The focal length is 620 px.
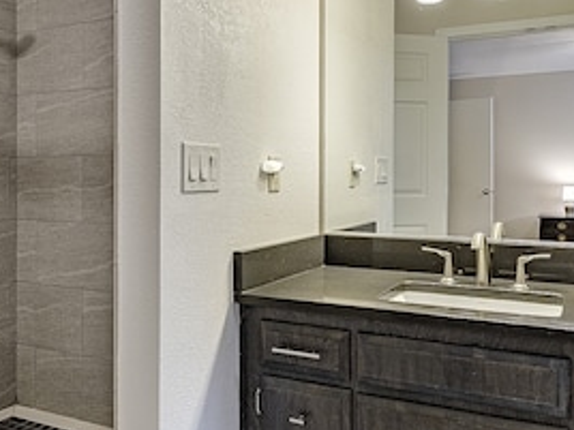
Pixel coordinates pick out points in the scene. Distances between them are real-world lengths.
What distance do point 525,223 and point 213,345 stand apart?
3.66ft

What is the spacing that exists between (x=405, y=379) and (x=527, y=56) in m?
1.18

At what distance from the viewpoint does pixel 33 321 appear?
2.94 metres

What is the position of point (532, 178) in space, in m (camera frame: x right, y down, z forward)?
(0.82, -0.13, 2.09)

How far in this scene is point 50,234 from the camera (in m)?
2.87

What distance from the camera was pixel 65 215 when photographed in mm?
2833

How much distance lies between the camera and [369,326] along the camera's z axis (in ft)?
5.43

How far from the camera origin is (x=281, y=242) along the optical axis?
205 cm

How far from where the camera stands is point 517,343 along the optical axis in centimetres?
149

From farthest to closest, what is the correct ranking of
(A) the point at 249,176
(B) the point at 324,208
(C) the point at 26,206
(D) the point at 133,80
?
(C) the point at 26,206, (B) the point at 324,208, (A) the point at 249,176, (D) the point at 133,80

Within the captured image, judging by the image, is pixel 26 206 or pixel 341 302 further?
pixel 26 206

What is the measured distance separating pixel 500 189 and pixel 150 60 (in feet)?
4.20

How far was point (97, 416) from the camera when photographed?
2.82m

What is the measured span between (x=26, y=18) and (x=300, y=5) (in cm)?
146

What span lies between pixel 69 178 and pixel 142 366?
1530mm

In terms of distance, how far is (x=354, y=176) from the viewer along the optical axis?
2.32 metres

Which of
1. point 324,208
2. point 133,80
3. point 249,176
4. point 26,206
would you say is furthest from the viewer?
point 26,206

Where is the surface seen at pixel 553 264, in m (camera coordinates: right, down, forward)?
(0.86, 0.15, 2.02)

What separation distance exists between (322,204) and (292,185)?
229 mm

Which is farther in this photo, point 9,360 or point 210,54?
point 9,360

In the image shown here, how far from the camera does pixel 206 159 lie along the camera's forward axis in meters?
1.64

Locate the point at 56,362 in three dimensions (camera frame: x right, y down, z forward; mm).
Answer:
(-1070, 680, 2897)

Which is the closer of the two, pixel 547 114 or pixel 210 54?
pixel 210 54
